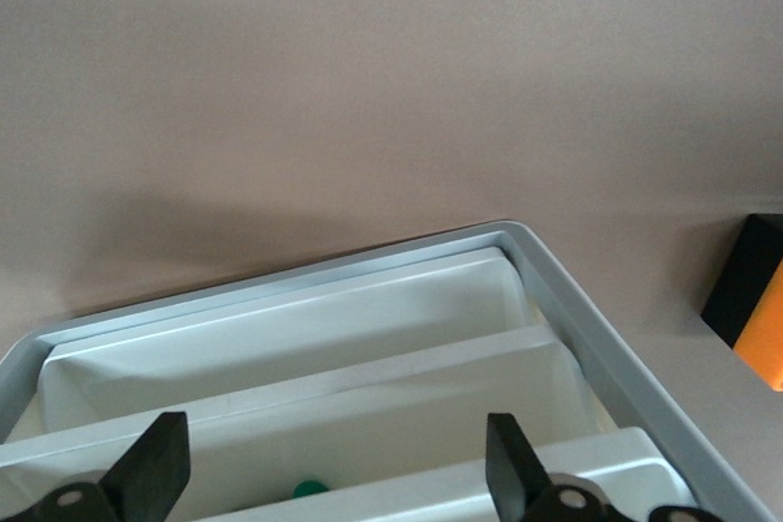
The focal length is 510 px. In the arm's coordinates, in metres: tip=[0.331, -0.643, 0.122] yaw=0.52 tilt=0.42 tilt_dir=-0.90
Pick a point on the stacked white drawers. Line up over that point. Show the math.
Stacked white drawers: pixel (300, 389)
Going straight down, the gripper lands at: (332, 253)
Error right in the picture ≈ -0.015 m
Error up in the picture ≈ -0.019 m
Picture right, in the arm's axes = (cos(yaw), sin(yaw)) = (cos(0.52), sin(0.52)) = (0.868, 0.497)
Picture up, in the arm's axes = (-sin(yaw), cos(yaw)) = (-0.497, 0.868)
Move = error right · picture right + error up · picture up = -0.015 · (0.868, 0.497) + (-0.019) · (-0.497, 0.868) = (-0.004, -0.024) m
Goal = tip + move = (0.331, -0.643) + (-0.004, -0.024) = (0.327, -0.667) m
Length of the move = √((-0.004)² + (-0.024)²) = 0.024 m
Already lined up (within 0.02 m)? 0.024 ≥ 0.02, so no
